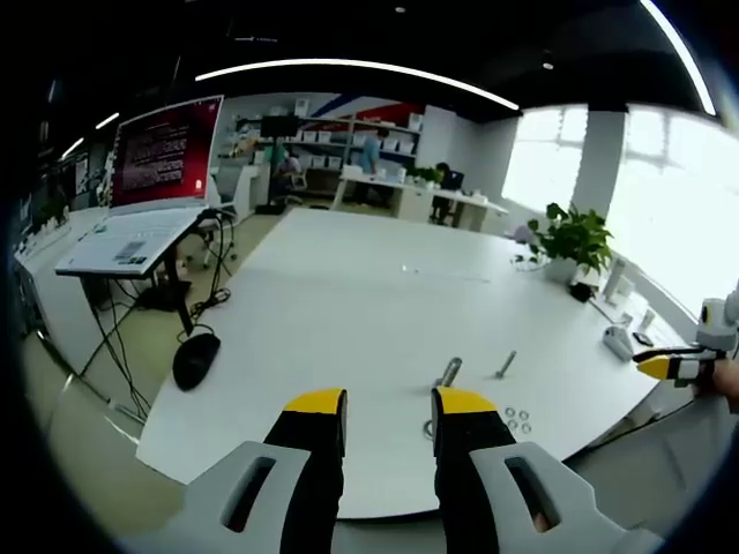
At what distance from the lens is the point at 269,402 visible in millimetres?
273

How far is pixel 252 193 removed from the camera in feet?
10.840

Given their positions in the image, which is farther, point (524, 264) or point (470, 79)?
point (470, 79)

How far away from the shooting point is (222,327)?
0.366 metres

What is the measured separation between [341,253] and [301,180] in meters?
4.104

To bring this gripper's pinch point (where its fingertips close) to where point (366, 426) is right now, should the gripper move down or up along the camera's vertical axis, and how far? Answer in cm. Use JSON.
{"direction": "down", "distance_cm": 13.5}

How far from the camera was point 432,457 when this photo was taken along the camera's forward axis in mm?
244

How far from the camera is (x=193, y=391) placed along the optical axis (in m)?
0.240

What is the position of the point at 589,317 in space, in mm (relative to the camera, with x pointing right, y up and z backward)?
(736, -130, -652)

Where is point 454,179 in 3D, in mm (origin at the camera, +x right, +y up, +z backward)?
(1099, 1652, -3597)

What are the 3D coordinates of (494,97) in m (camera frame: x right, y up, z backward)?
(2.014, 3.422, -3.242)

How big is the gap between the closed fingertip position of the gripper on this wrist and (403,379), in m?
0.255

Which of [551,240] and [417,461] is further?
[551,240]

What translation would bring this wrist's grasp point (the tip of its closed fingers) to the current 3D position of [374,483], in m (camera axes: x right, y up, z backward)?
(-0.010, -0.175, -0.082)

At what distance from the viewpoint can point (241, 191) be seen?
9.337 ft

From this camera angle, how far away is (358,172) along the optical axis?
274.3 cm

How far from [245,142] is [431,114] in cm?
397.4

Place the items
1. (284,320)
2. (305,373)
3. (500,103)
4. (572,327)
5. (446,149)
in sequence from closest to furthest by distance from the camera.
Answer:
(305,373), (284,320), (572,327), (500,103), (446,149)

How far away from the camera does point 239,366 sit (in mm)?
309

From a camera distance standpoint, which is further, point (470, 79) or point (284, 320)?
point (470, 79)

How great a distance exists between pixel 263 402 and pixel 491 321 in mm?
498

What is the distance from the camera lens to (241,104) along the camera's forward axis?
3710mm

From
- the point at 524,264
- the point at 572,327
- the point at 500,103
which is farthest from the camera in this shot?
the point at 500,103

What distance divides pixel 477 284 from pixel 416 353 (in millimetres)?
388

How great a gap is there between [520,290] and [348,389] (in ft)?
2.172

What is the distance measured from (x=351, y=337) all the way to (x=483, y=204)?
11.228 feet

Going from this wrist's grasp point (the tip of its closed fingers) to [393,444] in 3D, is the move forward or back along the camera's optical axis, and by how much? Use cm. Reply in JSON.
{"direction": "forward", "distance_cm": 13.2}
